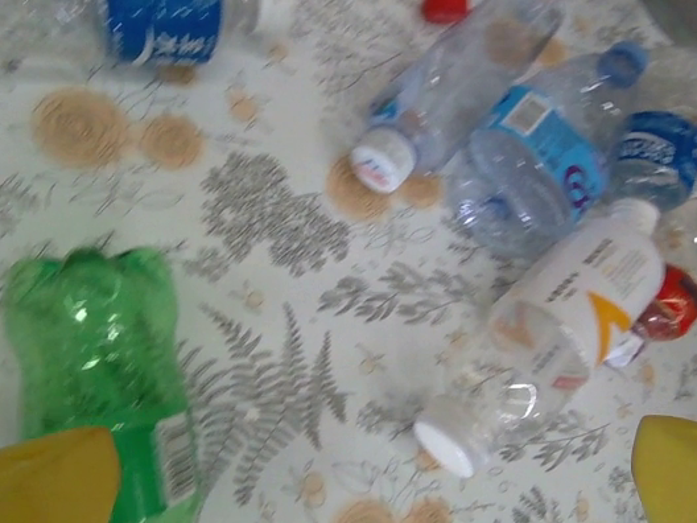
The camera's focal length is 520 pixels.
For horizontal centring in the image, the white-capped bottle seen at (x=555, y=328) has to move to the left.
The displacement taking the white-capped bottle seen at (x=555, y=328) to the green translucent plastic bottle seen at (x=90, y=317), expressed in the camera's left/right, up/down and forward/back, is 20.9 cm left, 1.5 cm up and 7.9 cm back.
